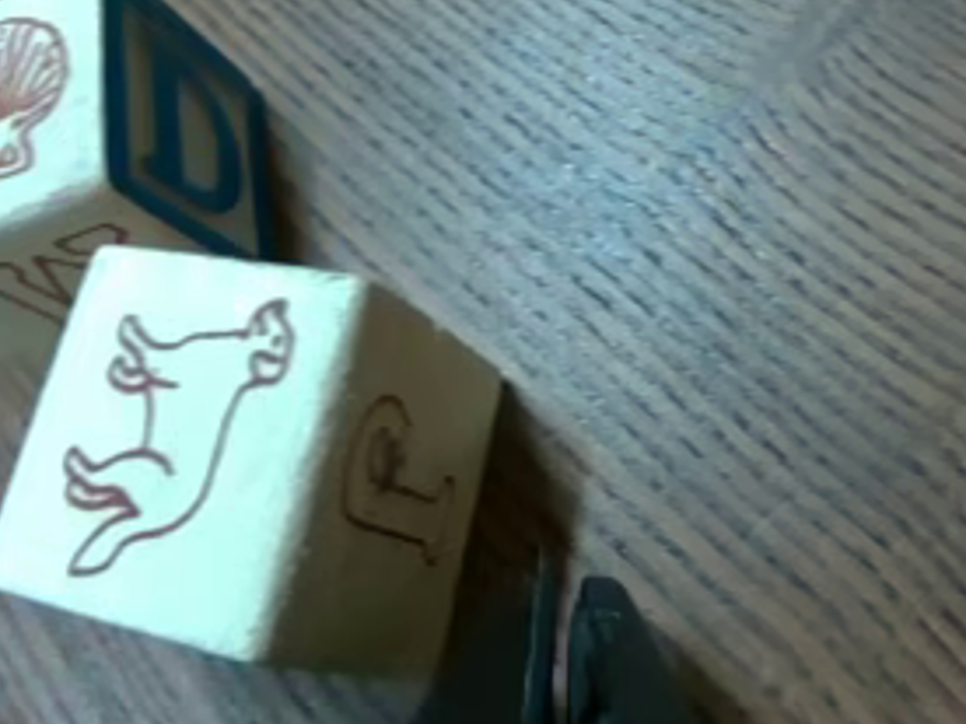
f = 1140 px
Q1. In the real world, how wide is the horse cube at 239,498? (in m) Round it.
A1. 0.04 meters

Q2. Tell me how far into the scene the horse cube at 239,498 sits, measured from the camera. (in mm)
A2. 87 millimeters

